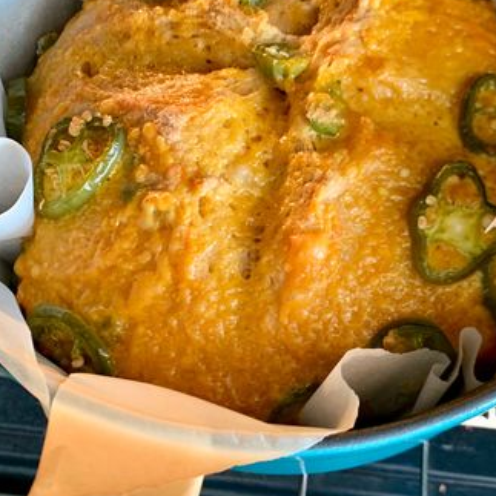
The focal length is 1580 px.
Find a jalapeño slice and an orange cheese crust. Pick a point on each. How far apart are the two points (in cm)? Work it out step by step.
Jalapeño slice: pixel (453, 226), depth ≈ 55.7 cm
Orange cheese crust: pixel (255, 174), depth ≈ 57.2 cm
Difference in the image plane ≈ 7.3 cm
Depth difference = 57.2 - 55.7 = 1.5 cm
Total distance = √(difference in the image plane² + depth difference²) = √(7.3² + 1.5²) = 7.5 cm
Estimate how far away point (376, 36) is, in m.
0.59
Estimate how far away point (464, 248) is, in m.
0.56
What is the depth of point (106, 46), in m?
0.61
